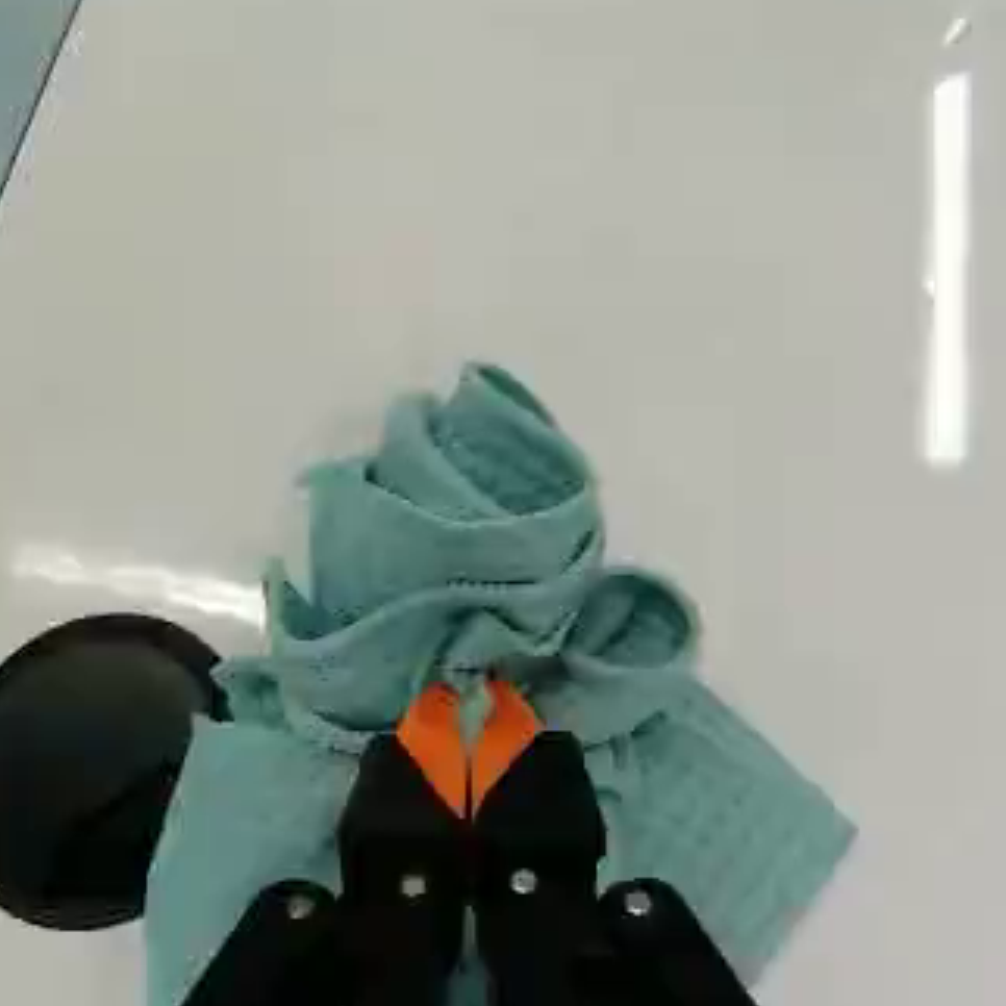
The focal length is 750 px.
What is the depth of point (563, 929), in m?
0.120
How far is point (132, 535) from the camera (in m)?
0.236
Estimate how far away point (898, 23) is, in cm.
29.4
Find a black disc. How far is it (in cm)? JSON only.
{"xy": [29, 779], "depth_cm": 21.5}
